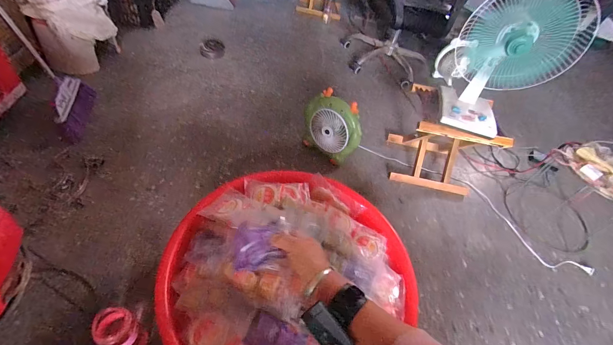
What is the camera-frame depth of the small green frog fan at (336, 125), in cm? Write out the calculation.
Opposite edges: (332, 88), (332, 163)
Physical span across the view ≈ 29.1 cm
Span in pixels = 163 - 88 = 75 px
Focal length ≈ 300 px
Distance from the camera = focal length · physical span / span in pixels = 300 · 29.1 / 75 = 116.4 cm
